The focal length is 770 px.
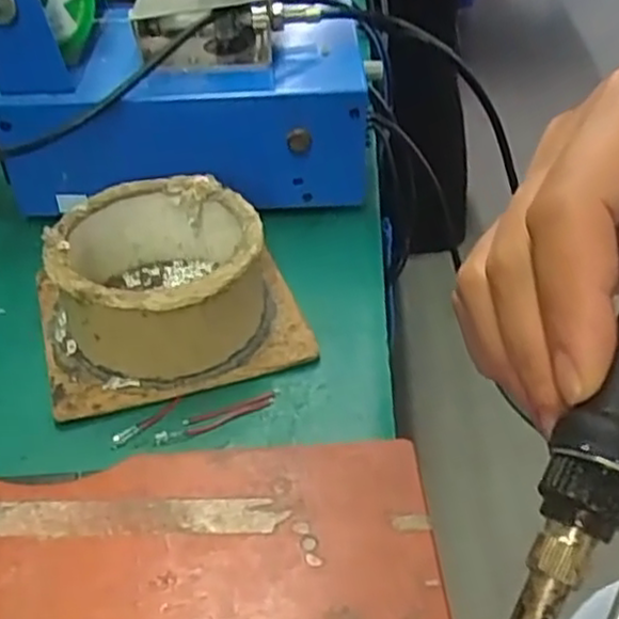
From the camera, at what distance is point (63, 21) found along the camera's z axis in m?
0.357

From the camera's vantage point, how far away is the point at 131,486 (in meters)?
0.231

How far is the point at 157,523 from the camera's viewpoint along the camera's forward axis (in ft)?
0.726

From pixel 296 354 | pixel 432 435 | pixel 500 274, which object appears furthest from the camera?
pixel 432 435

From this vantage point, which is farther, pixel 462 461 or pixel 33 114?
pixel 462 461

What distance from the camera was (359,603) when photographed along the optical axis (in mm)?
204

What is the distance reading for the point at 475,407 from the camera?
122.8 cm

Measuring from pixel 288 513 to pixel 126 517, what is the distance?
48 millimetres

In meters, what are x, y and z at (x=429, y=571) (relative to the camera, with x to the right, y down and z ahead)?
(0.033, 0.072, 0.212)

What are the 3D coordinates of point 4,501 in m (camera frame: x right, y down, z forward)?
(-0.091, 0.058, 0.226)

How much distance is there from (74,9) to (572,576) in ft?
1.028

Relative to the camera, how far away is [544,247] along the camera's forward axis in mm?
182

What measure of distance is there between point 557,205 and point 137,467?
0.144m

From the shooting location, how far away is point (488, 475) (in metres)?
1.243

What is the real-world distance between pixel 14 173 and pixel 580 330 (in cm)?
29.7

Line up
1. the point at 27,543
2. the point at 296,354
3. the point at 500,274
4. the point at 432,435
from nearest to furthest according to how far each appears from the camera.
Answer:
the point at 500,274
the point at 27,543
the point at 296,354
the point at 432,435

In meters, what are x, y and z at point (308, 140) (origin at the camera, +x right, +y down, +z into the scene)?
(0.000, -0.080, 0.365)

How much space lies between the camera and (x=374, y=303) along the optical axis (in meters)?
0.355

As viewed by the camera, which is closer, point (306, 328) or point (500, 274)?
point (500, 274)

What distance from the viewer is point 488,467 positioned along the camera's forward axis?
1.245 m

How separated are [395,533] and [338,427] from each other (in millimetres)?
82

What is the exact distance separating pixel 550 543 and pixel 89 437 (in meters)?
0.185
